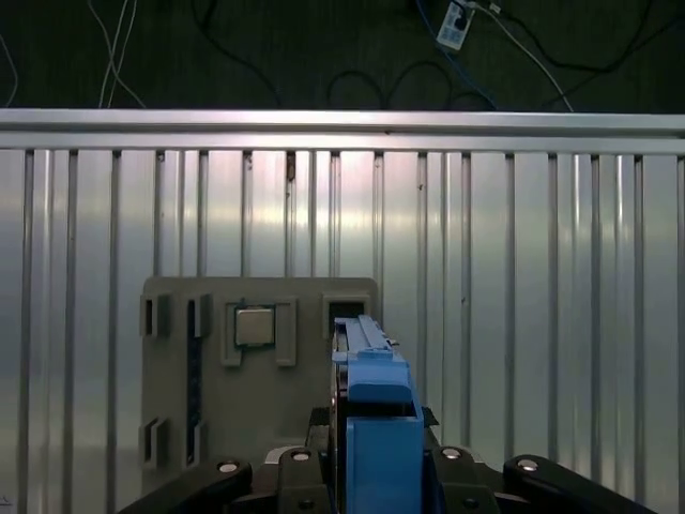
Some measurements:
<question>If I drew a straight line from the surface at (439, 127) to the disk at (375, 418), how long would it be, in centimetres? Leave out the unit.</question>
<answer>32.8</answer>
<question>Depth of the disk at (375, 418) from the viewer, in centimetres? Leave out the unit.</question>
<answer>11.4</answer>
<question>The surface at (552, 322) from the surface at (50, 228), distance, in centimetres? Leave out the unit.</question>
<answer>46.5</answer>
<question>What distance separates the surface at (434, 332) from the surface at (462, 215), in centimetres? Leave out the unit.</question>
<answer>11.0</answer>
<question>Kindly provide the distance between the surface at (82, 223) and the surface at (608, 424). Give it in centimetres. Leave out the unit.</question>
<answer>51.1</answer>
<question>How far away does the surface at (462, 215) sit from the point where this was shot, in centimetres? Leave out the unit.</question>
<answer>38.8</answer>
